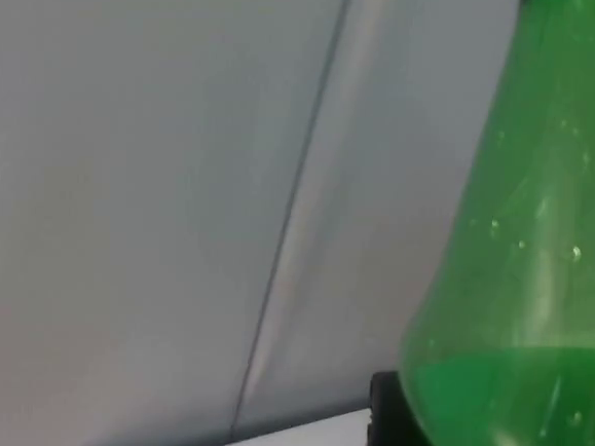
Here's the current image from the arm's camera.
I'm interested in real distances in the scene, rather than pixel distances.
Going straight from the spot at pixel (196, 206) to the spot at pixel (113, 35) covers 4.5 inches.
The actual distance between the spot at pixel (338, 403) and the spot at pixel (151, 236) is close to 12.5 inches.
Looking at the spot at pixel (113, 127) and the spot at pixel (338, 403), the one further back is the spot at pixel (338, 403).
The estimated depth of the spot at pixel (453, 125) from the camera is 14.7 inches.
Seen from the camera, the spot at pixel (113, 35) lies at a depth of 10.2 inches.
Between the spot at pixel (453, 125) and the spot at pixel (113, 127), the distance is 7.6 inches.
